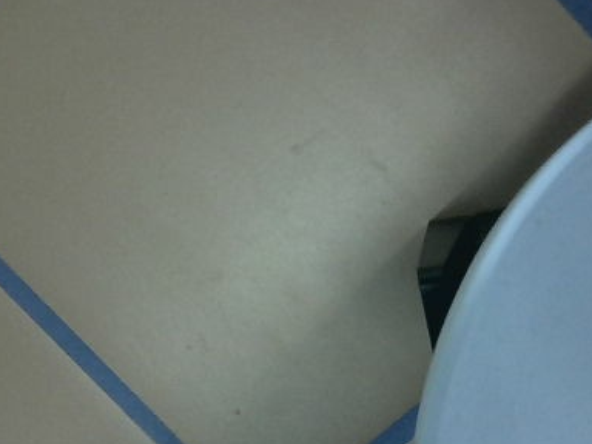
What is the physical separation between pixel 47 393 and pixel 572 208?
23.0cm

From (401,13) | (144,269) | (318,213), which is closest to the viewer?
(401,13)

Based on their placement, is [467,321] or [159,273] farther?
[159,273]

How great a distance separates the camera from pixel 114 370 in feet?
0.983

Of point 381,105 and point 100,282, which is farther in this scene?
point 100,282

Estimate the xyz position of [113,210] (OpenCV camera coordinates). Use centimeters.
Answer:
(-7.1, -0.4, 28.6)

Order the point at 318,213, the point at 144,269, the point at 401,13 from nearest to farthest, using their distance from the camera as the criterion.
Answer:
the point at 401,13
the point at 318,213
the point at 144,269

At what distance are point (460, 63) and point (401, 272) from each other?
0.256 ft

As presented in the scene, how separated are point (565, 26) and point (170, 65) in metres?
0.140

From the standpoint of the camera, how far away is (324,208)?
0.876 feet

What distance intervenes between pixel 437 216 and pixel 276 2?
9.5 centimetres

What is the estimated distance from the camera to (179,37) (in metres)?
0.267

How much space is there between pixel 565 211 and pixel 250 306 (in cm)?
13.6

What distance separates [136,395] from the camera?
30.0cm

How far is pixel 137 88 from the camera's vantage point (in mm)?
274

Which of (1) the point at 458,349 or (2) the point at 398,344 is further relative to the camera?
(2) the point at 398,344

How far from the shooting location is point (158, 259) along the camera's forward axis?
0.937 ft

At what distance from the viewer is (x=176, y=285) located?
11.27 inches

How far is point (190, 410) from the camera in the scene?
29.6cm

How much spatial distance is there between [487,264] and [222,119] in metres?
0.131

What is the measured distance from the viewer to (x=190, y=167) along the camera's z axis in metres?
0.275

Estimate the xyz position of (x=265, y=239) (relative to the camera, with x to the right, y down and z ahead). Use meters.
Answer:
(-0.011, 0.007, 0.274)

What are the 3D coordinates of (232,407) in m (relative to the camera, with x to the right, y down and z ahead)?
(-0.026, 0.075, 0.291)
